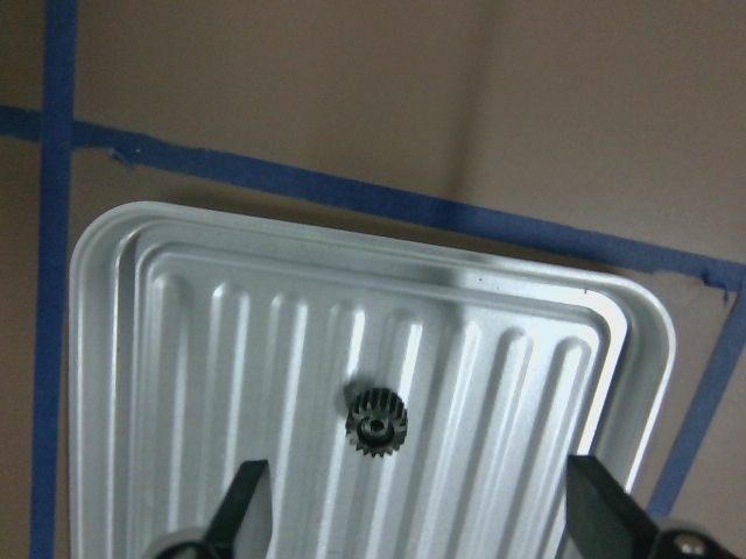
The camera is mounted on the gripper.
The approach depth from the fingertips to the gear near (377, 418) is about 0.032 metres.
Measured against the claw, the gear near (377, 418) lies left.
